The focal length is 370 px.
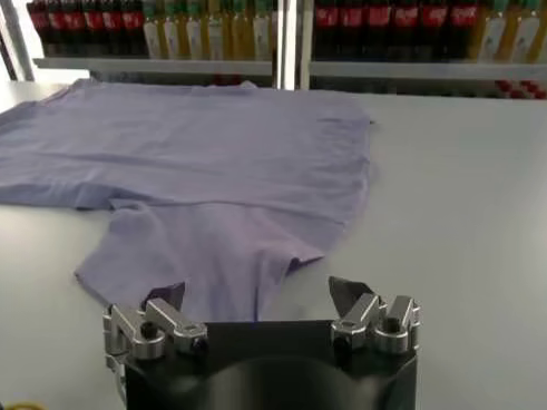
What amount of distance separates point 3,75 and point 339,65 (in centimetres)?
204.1

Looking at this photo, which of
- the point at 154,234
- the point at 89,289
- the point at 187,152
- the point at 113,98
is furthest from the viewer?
the point at 113,98

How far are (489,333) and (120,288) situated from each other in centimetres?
25.2

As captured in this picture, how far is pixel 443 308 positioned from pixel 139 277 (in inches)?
8.60

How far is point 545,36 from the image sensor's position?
98.6 centimetres

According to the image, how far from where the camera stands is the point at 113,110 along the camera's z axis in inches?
22.79

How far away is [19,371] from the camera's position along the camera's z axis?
21.3 cm

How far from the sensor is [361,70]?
3.570 ft

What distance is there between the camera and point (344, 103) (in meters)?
0.59

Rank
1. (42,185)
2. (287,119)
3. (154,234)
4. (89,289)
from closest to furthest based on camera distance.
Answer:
(89,289), (154,234), (42,185), (287,119)

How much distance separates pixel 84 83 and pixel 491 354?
771mm

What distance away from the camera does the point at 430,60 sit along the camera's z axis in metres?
1.06

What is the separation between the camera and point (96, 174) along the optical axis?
0.41 meters

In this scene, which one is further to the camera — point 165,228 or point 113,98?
point 113,98

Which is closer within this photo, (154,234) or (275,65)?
(154,234)

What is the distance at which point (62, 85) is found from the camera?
2.335 ft

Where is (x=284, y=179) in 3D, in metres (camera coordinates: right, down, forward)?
(0.011, -0.027, 0.396)

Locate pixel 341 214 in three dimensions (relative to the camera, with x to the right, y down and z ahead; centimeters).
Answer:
(6.2, 0.9, 34.6)

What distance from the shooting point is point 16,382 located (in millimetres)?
208

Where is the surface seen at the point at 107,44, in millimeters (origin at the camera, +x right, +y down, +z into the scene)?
(-565, -547, 1220)

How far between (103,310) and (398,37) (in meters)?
1.07

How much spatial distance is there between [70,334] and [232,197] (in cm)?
18.5

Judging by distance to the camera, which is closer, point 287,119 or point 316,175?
point 316,175
